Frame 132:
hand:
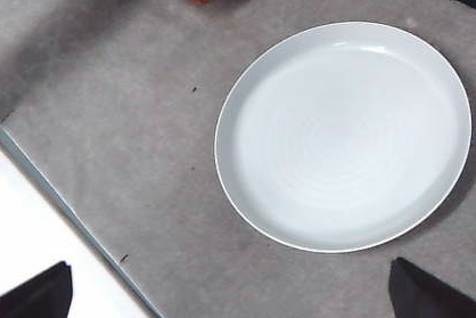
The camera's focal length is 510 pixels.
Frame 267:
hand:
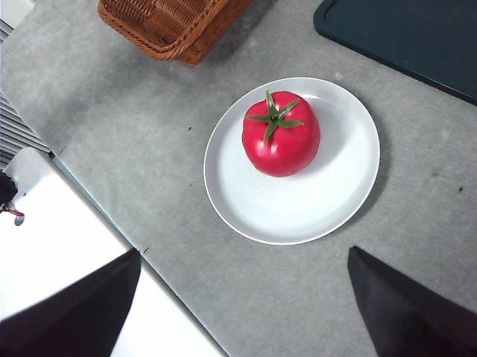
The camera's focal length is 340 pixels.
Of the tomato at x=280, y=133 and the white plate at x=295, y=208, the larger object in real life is the white plate.
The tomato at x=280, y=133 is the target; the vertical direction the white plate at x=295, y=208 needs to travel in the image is up.
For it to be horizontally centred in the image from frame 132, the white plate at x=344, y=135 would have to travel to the left.
